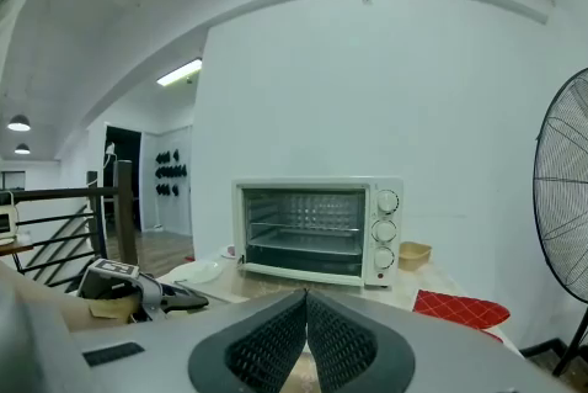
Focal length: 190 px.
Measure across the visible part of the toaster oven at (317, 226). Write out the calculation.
True size: about 24.3 cm
Endpoints: (317, 179), (317, 281)
Size in the image = 281 - 179 = 102 px
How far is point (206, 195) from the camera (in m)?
0.942
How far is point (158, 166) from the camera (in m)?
3.547
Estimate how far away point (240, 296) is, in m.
0.376
